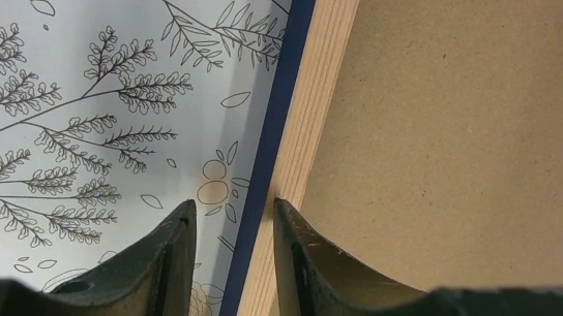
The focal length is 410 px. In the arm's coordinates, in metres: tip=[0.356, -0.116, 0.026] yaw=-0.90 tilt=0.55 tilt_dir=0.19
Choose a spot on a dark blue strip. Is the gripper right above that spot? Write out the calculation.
Dark blue strip: at (285, 67)
Spot straight below the gripper: (222, 192)
Gap right in the picture ≈ 0.021 m
Gap up in the picture ≈ 0.050 m
Picture right, in the arm's axes = (cos(yaw), sin(yaw)) = (cos(-0.90), sin(-0.90)) = (0.622, -0.783)
Picture up, in the arm's axes = (-sin(yaw), cos(yaw)) = (0.783, 0.622)
Move = gap right × picture right + gap up × picture up = 0.021 × (0.622, -0.783) + 0.050 × (0.783, 0.622) = (0.052, 0.015) m
New position = tip + move = (0.356, -0.116) + (0.052, 0.015) = (0.408, -0.101) m
Length of the move = √(0.052² + 0.015²) = 0.054 m
Lined up (within 0.02 m)? 0.054 ≥ 0.02, so no
